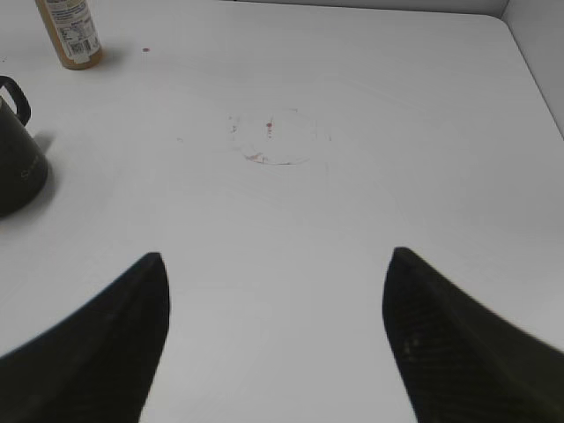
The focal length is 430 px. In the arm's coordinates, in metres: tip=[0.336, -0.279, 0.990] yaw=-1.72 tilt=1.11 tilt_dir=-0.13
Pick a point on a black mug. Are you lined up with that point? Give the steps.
Black mug: pixel (22, 159)
Going straight down, the gripper lands: below the image
Error right in the image ≈ -0.218 m
Error up in the image ≈ 0.205 m
Image right, in the arm's axes = (cos(yaw), sin(yaw)) = (cos(-1.72), sin(-1.72)) = (-0.149, -0.989)
Image up, in the arm's axes = (-sin(yaw), cos(yaw)) = (0.989, -0.149)
Move = error right × image right + error up × image up = -0.218 × (-0.149, -0.989) + 0.205 × (0.989, -0.149) = (0.235, 0.185) m
Goal = tip + move = (0.336, -0.279) + (0.235, 0.185) = (0.571, -0.094) m
Distance to move = √(0.235² + 0.185²) = 0.299 m
Lined up (within 0.02 m)? 0.299 ≥ 0.02, so no
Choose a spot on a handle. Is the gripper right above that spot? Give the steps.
Handle: pixel (22, 106)
Going straight down, the gripper lands: below the image
Error right in the image ≈ -0.250 m
Error up in the image ≈ 0.286 m
Image right, in the arm's axes = (cos(yaw), sin(yaw)) = (cos(-1.72), sin(-1.72)) = (-0.149, -0.989)
Image up, in the arm's axes = (-sin(yaw), cos(yaw)) = (0.989, -0.149)
Move = error right × image right + error up × image up = -0.250 × (-0.149, -0.989) + 0.286 × (0.989, -0.149) = (0.320, 0.205) m
Goal = tip + move = (0.336, -0.279) + (0.320, 0.205) = (0.656, -0.074) m
Distance to move = √(0.320² + 0.205²) = 0.380 m
Lined up (within 0.02 m)? 0.380 ≥ 0.02, so no
